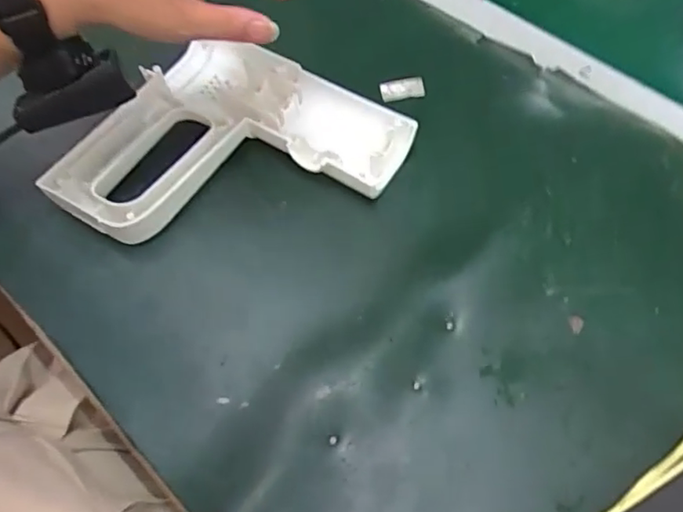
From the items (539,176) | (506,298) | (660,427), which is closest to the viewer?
(660,427)

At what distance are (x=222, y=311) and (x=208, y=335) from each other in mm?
19

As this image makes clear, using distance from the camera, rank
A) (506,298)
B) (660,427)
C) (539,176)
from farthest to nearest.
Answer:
(539,176)
(506,298)
(660,427)

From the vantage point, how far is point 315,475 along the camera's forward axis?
346mm

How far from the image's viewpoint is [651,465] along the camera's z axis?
0.337m

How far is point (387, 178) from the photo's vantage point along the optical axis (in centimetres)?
44.2

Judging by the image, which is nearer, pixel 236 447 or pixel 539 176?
pixel 236 447

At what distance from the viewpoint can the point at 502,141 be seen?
457mm

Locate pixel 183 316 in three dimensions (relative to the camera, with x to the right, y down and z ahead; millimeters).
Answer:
(-103, 40, 396)

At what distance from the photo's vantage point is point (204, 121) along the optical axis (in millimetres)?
445

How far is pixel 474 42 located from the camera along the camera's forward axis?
0.496 m

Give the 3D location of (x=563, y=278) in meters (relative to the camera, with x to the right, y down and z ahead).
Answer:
(0.145, 0.015, 0.398)

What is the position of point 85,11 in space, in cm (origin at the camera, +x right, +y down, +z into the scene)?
(-14.6, -13.9, 34.5)

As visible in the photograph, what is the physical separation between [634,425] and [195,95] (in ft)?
1.286

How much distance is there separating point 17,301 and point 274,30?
0.249 metres

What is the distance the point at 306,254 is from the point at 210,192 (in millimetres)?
89

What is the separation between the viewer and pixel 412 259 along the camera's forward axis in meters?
0.412

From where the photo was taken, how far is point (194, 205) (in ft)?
1.442

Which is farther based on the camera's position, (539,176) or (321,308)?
(539,176)

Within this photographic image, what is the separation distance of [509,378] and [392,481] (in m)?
0.093

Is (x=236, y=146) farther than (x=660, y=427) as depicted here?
Yes

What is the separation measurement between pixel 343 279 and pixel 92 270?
0.172 meters

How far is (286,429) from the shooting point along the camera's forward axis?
1.177 feet
